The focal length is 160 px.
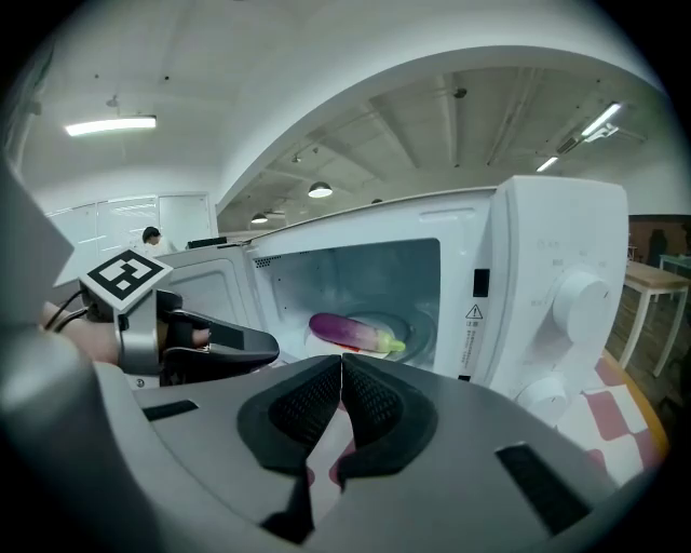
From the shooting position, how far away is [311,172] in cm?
419.3

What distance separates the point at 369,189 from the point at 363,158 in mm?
1275

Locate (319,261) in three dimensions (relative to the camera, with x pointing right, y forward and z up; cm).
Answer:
(-6.8, 44.5, 3.3)

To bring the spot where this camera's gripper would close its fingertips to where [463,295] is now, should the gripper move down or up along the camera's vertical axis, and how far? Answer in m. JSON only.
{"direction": "up", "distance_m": 0.036}

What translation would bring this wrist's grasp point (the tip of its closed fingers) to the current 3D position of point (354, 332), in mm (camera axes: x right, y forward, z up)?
(24, 142, -39)

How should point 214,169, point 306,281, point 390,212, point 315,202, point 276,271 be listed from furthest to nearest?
point 315,202, point 214,169, point 306,281, point 276,271, point 390,212

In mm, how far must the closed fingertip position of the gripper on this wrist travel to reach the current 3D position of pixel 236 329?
97

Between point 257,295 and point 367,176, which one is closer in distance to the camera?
point 257,295

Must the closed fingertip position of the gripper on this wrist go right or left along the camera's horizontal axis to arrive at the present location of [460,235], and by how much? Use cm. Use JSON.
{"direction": "right", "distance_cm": 9.6}

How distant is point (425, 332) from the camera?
0.921 feet

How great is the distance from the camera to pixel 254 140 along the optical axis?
1525mm

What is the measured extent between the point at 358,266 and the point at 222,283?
0.334 meters

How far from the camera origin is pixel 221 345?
0.111m

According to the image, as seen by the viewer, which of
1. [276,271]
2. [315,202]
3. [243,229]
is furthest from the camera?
[315,202]

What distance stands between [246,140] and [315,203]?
4.045 m

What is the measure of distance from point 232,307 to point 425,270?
0.405 meters

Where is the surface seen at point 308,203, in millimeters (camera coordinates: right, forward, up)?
(-1277, 5524, 2532)

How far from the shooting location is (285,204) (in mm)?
5307

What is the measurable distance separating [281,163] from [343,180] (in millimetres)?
2374

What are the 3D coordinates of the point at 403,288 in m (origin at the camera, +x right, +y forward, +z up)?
(0.152, 0.401, -0.038)

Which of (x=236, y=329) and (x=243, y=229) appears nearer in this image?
(x=236, y=329)

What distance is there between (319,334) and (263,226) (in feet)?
19.521

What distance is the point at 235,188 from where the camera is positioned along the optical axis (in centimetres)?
218.8

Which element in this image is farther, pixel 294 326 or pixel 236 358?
pixel 294 326

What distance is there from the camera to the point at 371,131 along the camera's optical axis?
9.561 feet

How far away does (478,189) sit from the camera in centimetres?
9.0

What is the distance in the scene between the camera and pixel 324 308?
0.457 meters
